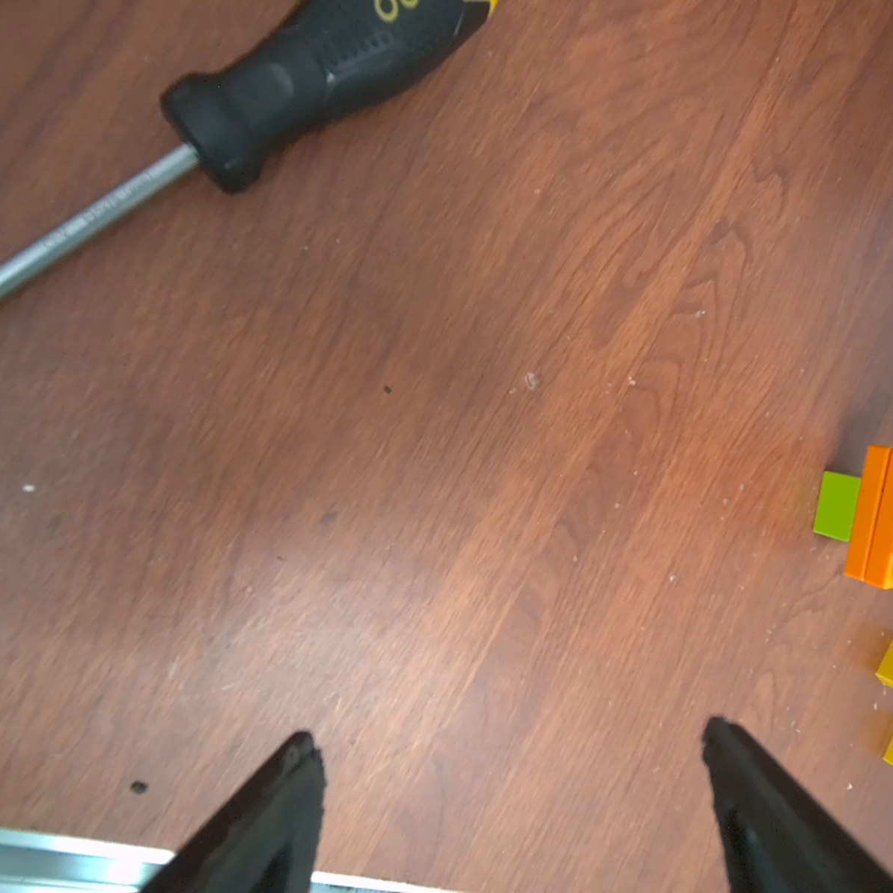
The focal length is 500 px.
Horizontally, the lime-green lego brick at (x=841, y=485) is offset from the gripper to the right.
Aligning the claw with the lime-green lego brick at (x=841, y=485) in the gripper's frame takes 6.6 inches to the right and 1.7 inches down.
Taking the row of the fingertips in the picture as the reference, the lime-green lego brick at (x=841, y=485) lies above it.
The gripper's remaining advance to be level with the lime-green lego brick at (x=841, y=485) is 6.6 inches.
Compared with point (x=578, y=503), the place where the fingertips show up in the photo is lower.
